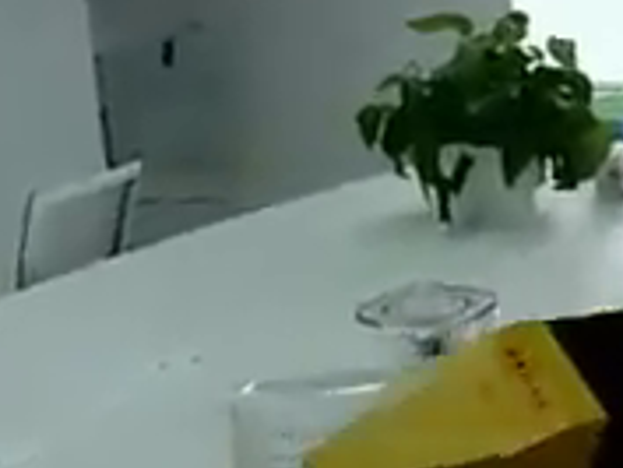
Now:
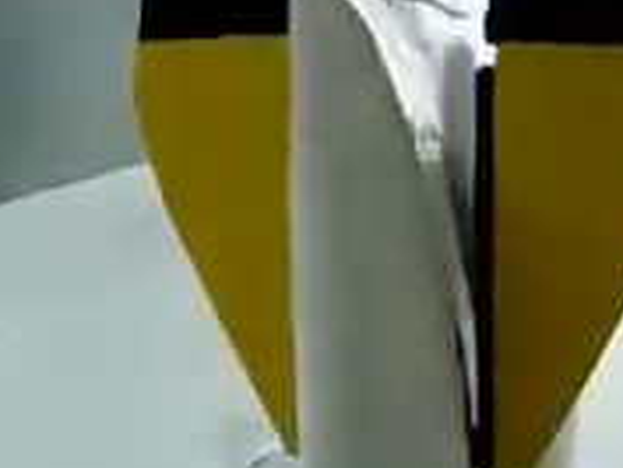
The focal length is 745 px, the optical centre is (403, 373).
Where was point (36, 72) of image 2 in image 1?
[254, 83]
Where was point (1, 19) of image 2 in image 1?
[217, 32]
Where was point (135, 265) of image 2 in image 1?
[329, 293]
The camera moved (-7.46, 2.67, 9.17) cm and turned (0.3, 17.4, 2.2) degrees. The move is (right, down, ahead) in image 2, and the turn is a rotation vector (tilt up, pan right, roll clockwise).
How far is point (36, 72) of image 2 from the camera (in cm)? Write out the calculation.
In image 1: (254, 83)
Lens distortion: too large to triangulate
Depth by eye ≈ 258.8 cm
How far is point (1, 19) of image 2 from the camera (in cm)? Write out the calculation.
In image 1: (217, 32)
Lens distortion: too large to triangulate
Depth by eye ≈ 253.7 cm
